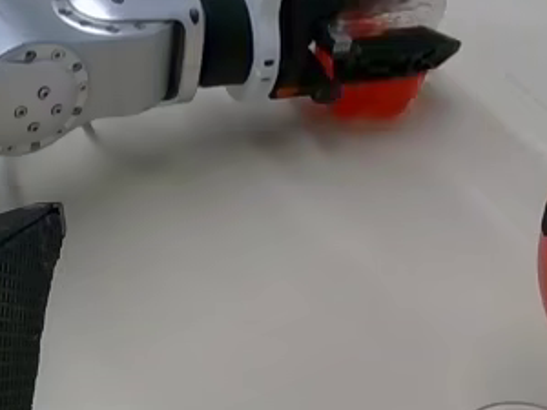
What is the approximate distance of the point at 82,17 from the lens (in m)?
0.292

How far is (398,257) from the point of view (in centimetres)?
34.0

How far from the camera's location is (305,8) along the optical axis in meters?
0.332

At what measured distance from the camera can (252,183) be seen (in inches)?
14.50

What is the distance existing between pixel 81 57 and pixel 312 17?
11.2 centimetres

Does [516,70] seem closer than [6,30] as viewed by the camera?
No

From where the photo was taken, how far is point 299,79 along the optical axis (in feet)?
1.161

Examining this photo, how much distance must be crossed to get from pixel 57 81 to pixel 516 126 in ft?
0.856

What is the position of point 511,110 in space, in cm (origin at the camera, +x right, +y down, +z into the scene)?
(13.9, -5.6, 42.7)

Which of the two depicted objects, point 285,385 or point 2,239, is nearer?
point 2,239

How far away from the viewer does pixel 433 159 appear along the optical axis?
0.392 metres

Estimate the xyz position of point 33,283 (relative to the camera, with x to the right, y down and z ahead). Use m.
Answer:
(-0.030, 0.010, 0.090)

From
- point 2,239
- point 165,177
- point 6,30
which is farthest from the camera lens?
point 165,177

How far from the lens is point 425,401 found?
288 millimetres

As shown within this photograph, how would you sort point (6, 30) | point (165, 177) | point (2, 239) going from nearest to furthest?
point (2, 239), point (6, 30), point (165, 177)

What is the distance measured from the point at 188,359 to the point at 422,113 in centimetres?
20.7

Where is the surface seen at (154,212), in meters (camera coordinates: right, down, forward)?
(-0.058, 0.003, 0.348)

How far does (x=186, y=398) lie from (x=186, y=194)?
0.111m

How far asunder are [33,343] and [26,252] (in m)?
0.012

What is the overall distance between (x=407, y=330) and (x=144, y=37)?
168 millimetres

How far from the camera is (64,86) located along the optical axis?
29.3 cm

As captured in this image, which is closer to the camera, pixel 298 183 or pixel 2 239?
pixel 2 239

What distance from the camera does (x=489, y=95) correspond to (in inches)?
17.10
